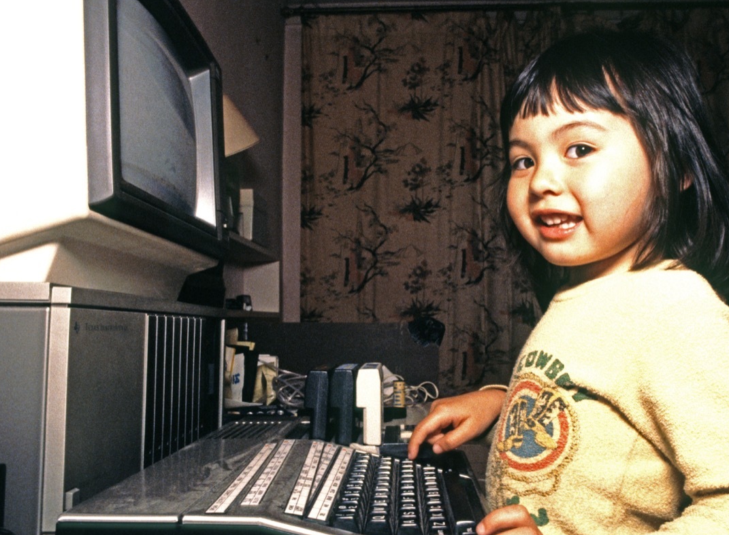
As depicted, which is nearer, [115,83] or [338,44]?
[115,83]

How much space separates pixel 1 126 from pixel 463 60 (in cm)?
306

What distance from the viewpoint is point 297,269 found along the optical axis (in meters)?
3.35

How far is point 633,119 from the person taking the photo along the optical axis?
70cm

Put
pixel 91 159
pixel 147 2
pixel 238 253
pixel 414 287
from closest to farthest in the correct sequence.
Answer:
pixel 91 159, pixel 147 2, pixel 238 253, pixel 414 287

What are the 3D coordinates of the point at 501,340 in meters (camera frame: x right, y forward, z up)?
(0.76, 3.22, -0.40)

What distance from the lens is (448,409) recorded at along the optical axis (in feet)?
2.92

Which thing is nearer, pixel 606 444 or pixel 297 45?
pixel 606 444

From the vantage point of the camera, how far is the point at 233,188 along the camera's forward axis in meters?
1.81

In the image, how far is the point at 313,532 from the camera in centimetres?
43

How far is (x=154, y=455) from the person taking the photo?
735mm

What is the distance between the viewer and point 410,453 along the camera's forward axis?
0.81 meters

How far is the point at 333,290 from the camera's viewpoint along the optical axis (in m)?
3.29

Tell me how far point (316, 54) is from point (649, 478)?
3.16 m

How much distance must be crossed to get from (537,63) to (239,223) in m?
1.29

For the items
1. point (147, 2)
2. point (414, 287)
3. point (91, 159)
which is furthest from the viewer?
point (414, 287)

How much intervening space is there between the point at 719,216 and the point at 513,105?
0.97ft

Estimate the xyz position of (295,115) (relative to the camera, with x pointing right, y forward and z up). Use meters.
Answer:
(-0.39, 3.36, 0.86)

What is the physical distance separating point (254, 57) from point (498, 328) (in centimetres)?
186

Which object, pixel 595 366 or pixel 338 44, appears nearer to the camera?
pixel 595 366

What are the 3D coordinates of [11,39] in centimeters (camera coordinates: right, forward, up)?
(-36, 61, 23)

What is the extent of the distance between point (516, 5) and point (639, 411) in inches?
127

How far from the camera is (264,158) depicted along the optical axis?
110 inches
